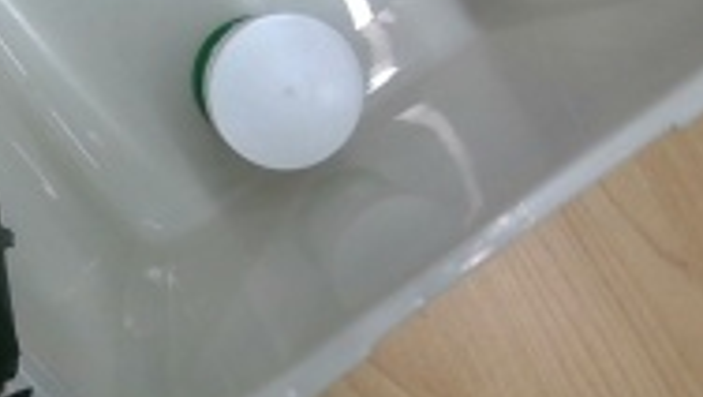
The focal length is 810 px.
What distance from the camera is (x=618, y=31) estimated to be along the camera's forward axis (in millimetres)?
214

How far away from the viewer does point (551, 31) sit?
244 mm

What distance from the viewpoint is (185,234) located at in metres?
0.26

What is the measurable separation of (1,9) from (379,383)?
17.5 cm

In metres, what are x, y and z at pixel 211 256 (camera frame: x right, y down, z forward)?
(-0.042, 0.017, 0.244)

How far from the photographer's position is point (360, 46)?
0.26 m

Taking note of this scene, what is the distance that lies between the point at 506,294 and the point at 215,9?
0.14 metres

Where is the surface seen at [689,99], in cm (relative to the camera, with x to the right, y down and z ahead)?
(7.1, -2.1, 16.9)

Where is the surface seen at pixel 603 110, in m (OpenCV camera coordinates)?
(0.057, -0.020, 0.183)

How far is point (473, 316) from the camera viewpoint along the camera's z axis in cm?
29.5

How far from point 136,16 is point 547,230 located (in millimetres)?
160

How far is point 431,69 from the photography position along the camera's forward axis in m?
0.27

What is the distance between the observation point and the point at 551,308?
302 mm

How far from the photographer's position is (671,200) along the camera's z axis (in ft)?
1.00

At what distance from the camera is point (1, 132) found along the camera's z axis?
241 millimetres

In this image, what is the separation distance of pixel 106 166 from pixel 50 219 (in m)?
0.02
